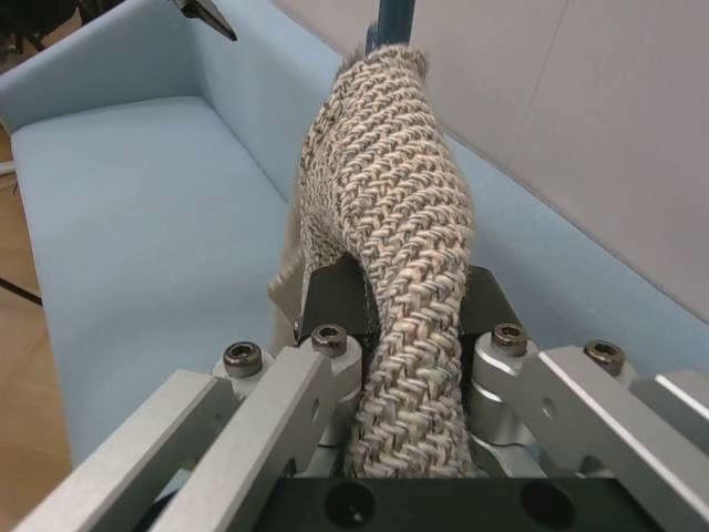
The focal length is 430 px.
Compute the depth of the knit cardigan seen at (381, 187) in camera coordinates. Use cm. 14.5 cm
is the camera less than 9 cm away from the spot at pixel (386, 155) No
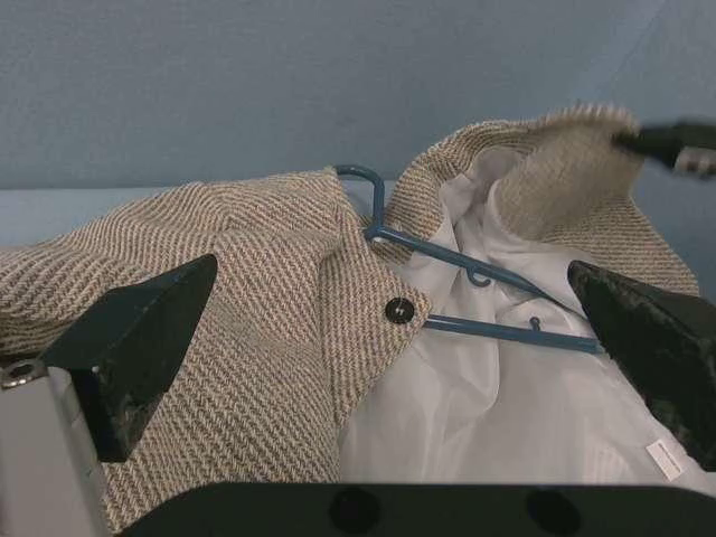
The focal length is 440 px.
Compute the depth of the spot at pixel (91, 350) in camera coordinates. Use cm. 7.5 cm
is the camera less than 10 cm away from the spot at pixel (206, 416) No
